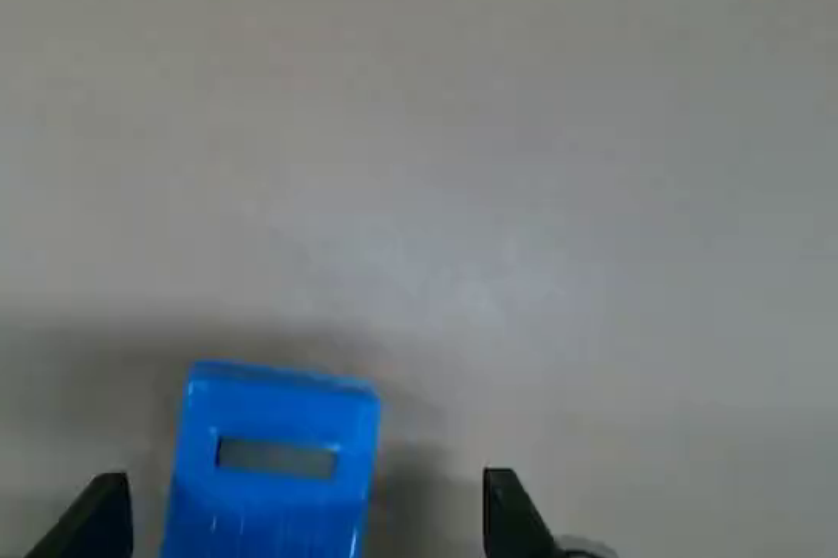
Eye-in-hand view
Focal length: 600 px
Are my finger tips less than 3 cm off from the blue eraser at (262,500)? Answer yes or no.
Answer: Yes.
